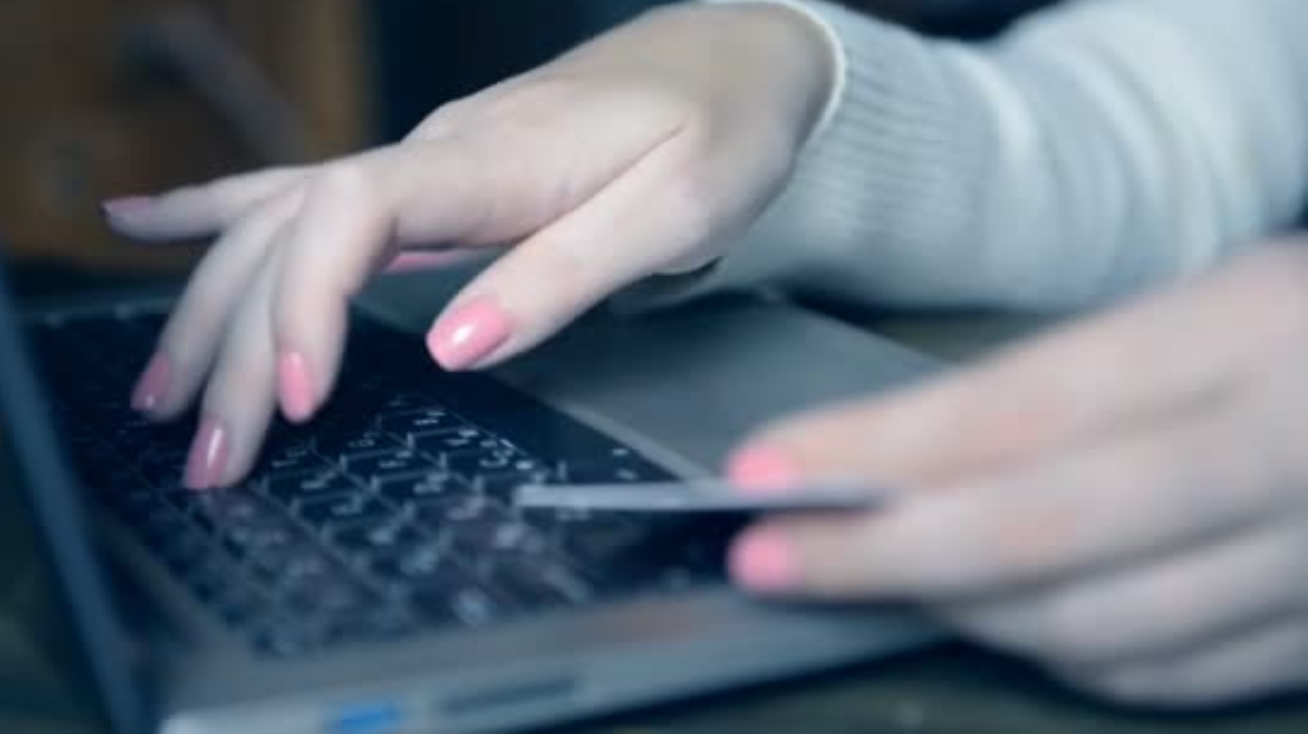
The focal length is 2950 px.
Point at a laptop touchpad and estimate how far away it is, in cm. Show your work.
Location: (679, 363)
Edges: (365, 300), (930, 368)
Apparent size = √((930 − 365)² + (368 − 300)²) = 569 px
True size ≈ 10.9 cm
Distance = focal length × true size ÷ apparent size = 2950 × 10.9 ÷ 569 = 56.5 cm
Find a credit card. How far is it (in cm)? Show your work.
Location: (703, 498)
Edges: (515, 498), (886, 493)
Apparent size = √((886 − 515)² + (498 − 493)²) = 371 px
True size ≈ 5.3 cm
Distance = focal length × true size ÷ apparent size = 2950 × 5.3 ÷ 371 = 42.1 cm
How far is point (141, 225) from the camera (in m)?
0.59
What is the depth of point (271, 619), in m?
0.44
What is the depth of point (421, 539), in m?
0.47
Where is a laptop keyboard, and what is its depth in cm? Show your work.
Location: (370, 501)
Edges: (66, 438), (717, 558)
Apparent size = √((717 − 66)² + (558 − 438)²) = 662 px
True size ≈ 10.9 cm
Distance = focal length × true size ÷ apparent size = 2950 × 10.9 ÷ 662 = 48.6 cm
